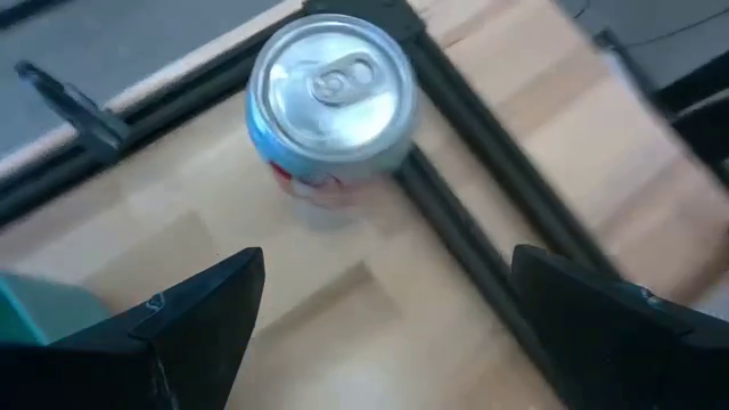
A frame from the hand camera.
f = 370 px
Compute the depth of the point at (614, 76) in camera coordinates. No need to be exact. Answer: 11 in
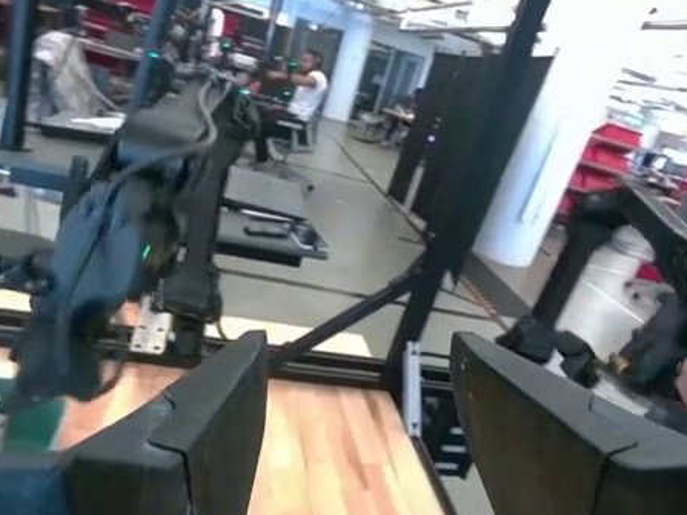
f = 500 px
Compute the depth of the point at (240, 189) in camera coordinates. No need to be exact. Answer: 57 in
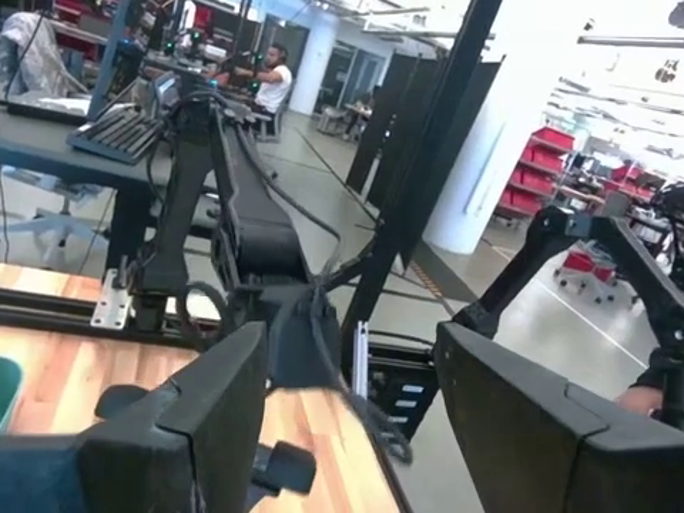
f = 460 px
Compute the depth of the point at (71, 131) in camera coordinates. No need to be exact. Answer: 45 in
